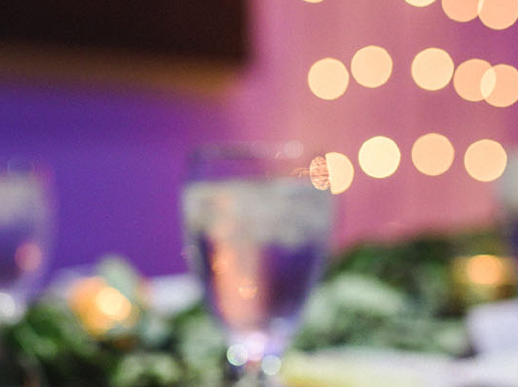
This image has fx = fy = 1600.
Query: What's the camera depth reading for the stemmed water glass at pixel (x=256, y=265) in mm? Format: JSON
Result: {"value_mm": 816}
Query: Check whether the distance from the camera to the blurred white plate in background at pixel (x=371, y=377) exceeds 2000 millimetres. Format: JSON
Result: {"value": false}
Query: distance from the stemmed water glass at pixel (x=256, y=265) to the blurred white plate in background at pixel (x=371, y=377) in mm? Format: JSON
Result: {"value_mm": 117}
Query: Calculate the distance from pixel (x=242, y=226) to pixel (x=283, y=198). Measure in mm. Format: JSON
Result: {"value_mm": 25}
